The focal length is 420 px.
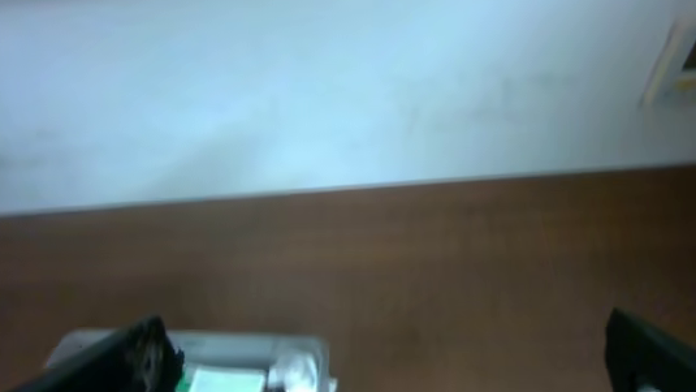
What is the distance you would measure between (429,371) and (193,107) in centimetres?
48.3

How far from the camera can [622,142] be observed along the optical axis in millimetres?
634

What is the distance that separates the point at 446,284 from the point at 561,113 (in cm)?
30.1

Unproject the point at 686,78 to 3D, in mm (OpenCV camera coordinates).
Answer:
(451, -156, 530)

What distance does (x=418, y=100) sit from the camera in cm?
59.5

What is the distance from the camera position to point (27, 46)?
1.816ft

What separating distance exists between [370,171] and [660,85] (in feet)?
1.417

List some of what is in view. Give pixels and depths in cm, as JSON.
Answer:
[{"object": "container", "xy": [245, 340], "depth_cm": 47.7}]

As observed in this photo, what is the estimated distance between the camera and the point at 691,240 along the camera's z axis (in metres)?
0.574

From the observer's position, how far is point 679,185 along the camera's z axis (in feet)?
2.090

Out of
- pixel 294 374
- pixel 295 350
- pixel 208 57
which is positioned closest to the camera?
pixel 294 374

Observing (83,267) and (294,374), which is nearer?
(294,374)

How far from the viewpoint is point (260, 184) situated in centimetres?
73.6

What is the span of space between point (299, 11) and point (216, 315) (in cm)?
42.7

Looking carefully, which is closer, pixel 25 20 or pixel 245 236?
pixel 25 20

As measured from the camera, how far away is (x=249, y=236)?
0.699 meters

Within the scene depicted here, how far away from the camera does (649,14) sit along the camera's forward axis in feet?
1.581

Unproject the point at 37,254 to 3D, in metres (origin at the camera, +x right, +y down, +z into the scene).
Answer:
(-0.529, 0.099, 0.744)
